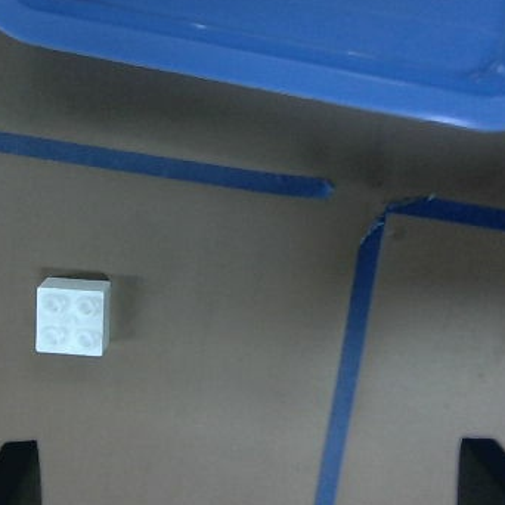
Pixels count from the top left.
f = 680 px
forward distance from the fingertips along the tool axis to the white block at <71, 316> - 0.171 m
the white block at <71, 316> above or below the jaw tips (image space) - Above
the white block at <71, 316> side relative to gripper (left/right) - Left
